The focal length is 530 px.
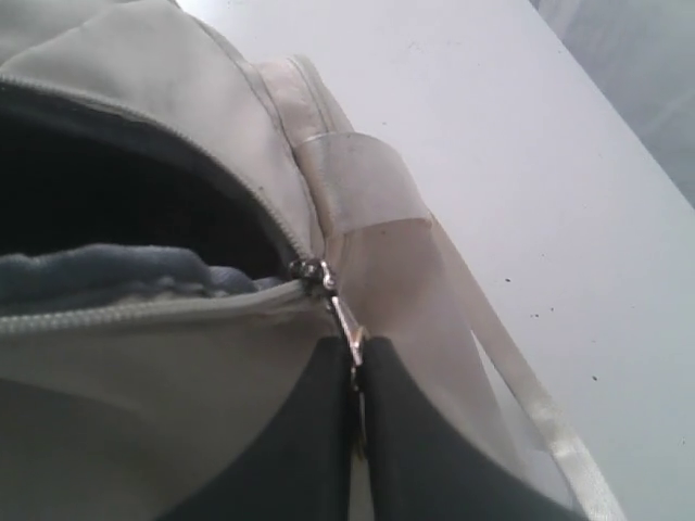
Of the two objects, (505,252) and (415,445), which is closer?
(415,445)

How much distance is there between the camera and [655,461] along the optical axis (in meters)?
0.331

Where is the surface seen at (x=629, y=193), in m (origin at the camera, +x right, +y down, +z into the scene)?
(0.232, -0.035, 0.443)

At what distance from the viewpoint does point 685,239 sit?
0.424m

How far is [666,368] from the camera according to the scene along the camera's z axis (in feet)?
1.195

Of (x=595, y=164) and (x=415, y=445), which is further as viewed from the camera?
(x=595, y=164)

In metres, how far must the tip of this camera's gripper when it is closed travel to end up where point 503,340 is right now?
0.266

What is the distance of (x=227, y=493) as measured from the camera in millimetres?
65

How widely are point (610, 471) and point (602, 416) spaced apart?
0.107 feet

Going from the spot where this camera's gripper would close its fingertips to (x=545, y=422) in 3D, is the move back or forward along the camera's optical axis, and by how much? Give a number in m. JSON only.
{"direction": "forward", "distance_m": 0.213}

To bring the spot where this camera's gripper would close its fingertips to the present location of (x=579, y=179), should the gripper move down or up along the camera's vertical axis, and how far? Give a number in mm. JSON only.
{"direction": "up", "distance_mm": 80}

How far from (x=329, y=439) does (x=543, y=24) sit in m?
0.575

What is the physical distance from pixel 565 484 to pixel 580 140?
0.287 meters

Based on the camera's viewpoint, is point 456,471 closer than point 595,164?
Yes

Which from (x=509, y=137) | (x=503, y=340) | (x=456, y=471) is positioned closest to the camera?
(x=456, y=471)

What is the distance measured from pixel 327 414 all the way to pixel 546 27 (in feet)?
1.856

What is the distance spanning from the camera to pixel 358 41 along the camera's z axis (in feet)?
1.682

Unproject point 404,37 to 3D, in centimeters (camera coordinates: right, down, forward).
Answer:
(5.7, -19.3, 52.2)

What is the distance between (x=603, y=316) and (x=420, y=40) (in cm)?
30.4

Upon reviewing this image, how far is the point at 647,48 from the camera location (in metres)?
0.520

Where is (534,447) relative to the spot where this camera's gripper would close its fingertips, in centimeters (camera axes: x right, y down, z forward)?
(11.1, 9.3, 20.3)

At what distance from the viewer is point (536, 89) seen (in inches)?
19.71

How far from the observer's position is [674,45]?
492mm

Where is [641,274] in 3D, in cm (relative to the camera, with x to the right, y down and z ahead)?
(22.0, 2.8, 40.3)

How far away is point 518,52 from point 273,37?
0.779ft

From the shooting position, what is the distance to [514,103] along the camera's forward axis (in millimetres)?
487

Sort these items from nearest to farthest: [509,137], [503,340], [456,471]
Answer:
[456,471], [503,340], [509,137]
